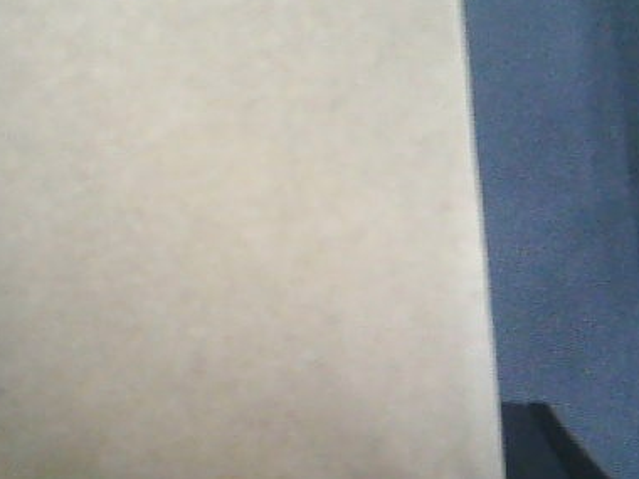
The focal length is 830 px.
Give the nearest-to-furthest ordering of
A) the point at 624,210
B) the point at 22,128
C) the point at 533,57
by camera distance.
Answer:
the point at 22,128, the point at 533,57, the point at 624,210

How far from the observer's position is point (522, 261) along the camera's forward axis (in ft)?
1.218

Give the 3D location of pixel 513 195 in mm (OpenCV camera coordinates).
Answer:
(83, -19, 368)

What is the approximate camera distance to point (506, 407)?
96mm

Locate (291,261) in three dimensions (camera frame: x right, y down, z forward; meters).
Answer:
(-0.003, 0.002, 0.075)

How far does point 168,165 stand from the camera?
7.4cm

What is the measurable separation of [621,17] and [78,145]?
15.01 inches

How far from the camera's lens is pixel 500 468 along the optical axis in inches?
3.06

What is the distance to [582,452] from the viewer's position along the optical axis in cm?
9.0

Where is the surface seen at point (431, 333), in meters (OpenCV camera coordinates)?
(0.010, 0.008, 0.077)

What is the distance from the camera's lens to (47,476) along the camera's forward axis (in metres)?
0.074

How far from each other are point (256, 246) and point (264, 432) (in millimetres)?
17

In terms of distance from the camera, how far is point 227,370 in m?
0.074

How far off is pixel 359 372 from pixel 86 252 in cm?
2.7

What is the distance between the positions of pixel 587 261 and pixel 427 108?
335 millimetres

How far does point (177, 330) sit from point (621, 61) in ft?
1.233

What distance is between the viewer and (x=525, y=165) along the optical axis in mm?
372

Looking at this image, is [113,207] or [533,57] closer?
[113,207]

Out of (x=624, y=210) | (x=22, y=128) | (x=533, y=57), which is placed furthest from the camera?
(x=624, y=210)

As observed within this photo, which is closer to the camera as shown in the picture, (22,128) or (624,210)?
(22,128)

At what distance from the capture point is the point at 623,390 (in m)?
0.404
